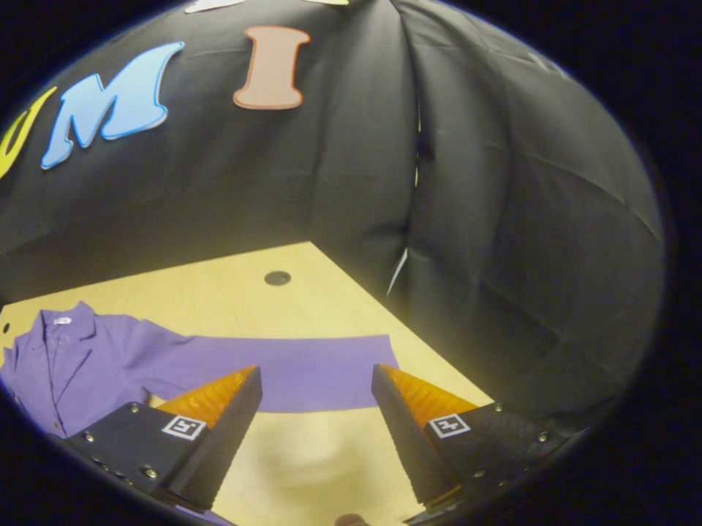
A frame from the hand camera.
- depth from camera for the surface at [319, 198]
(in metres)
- 0.575 metres
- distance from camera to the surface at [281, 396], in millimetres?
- 222 millimetres
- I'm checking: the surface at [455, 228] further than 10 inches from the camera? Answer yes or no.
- Yes
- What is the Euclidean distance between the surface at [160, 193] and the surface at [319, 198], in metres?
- 0.389 metres
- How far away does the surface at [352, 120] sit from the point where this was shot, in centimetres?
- 48.8 centimetres
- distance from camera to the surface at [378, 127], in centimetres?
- 51.3 centimetres
